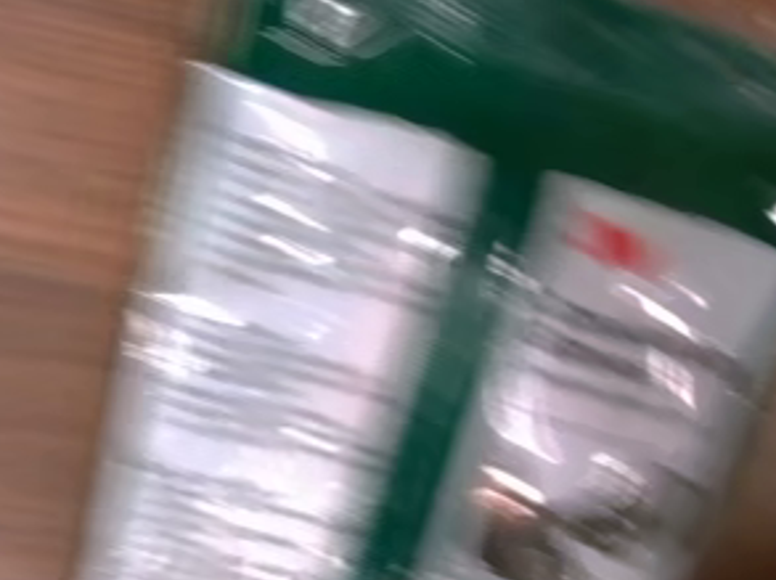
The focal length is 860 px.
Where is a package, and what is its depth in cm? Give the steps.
Position in the image: (499, 229)
Opposite edges: (125, 328), (698, 548)
Span in pixels = √((698 - 125)² + (548 - 328)²) = 614 px
Real span ≈ 14.5 cm
Distance from the camera = focal length · real span / span in pixels = 860 · 14.5 / 614 = 20.3 cm
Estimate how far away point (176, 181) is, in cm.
17.2
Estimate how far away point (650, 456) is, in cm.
20.5
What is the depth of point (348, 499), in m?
0.197
